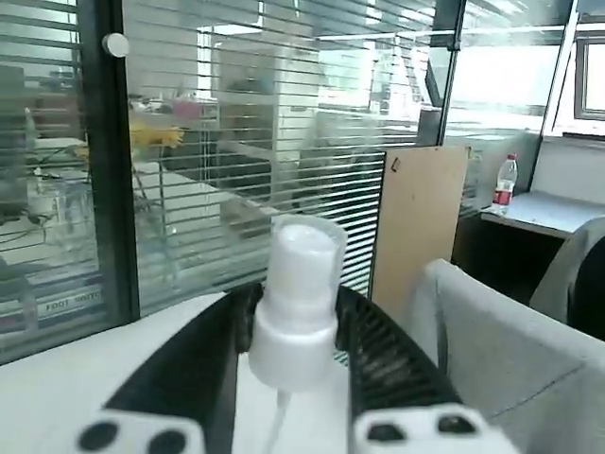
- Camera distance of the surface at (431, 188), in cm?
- 105.7 cm
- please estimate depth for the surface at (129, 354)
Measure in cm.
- 61.2 cm
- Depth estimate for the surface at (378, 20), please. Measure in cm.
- 86.2 cm
